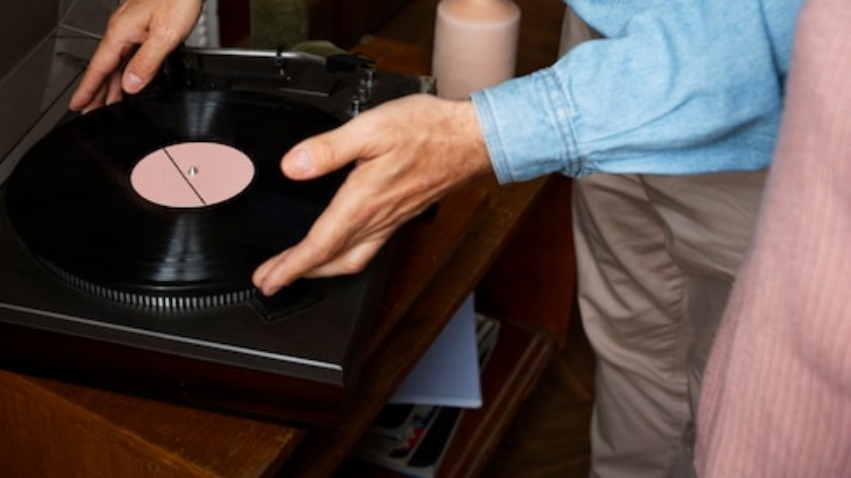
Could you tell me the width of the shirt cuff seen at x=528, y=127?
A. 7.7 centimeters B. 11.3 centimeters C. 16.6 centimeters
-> A
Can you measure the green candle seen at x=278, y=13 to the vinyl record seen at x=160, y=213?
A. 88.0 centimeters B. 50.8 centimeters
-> B
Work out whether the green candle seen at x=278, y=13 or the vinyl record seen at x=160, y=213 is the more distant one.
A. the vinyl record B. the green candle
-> B
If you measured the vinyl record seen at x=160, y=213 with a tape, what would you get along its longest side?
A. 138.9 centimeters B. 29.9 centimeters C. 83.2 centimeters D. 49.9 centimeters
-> B
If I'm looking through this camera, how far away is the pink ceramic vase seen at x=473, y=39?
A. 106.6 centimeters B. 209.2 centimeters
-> B
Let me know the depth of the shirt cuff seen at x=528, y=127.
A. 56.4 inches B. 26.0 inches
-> A
